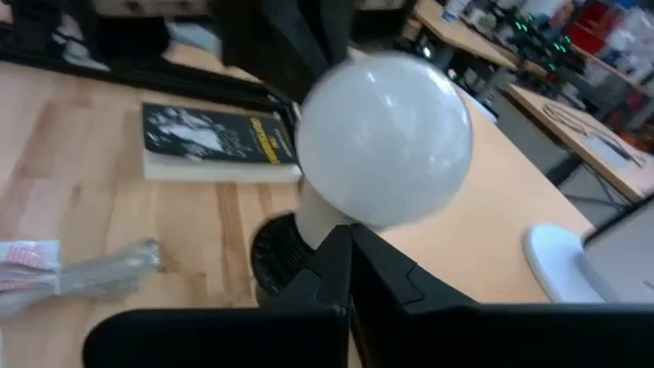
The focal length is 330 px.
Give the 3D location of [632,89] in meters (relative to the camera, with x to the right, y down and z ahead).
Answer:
(3.920, -1.176, 4.196)

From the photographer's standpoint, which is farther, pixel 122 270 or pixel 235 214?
pixel 235 214

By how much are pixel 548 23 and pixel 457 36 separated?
177.2cm

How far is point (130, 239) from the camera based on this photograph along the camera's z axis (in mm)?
332

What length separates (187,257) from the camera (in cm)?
34.4

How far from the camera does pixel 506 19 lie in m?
3.082

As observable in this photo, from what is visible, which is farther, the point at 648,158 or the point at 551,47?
the point at 551,47

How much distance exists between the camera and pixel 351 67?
0.363ft

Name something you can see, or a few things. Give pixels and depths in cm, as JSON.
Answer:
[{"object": "globe", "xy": [386, 138], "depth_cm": 10.0}]

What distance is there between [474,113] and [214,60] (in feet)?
2.811

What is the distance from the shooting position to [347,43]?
0.157m

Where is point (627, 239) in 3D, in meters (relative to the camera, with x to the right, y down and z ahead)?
(0.494, 0.094, 0.536)

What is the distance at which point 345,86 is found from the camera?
0.107 meters

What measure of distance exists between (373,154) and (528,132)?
12.856 feet

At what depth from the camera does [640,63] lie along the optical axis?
413.1cm

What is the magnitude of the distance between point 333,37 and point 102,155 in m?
0.357

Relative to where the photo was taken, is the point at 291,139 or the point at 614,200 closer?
the point at 291,139

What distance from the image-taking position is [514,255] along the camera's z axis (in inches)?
23.46
